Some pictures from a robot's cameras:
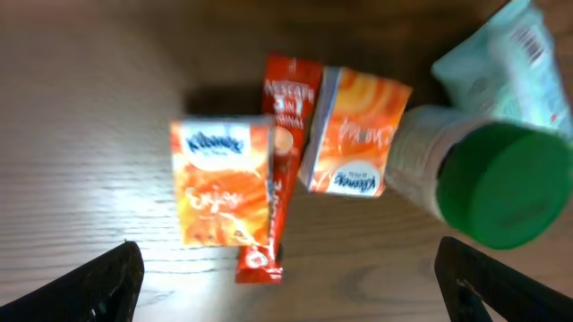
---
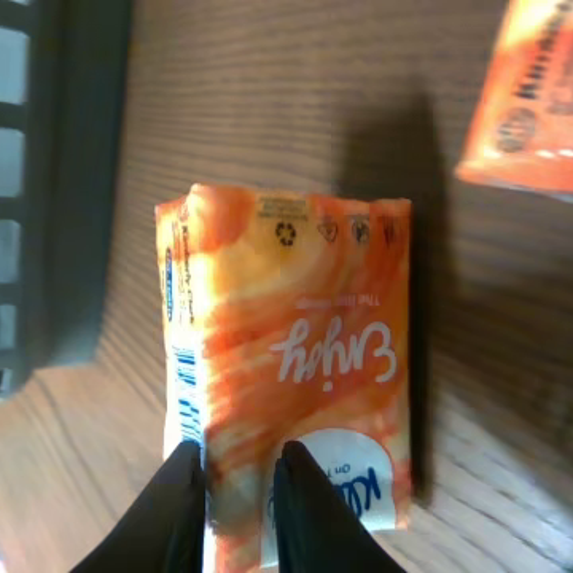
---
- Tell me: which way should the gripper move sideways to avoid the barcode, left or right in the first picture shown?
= left
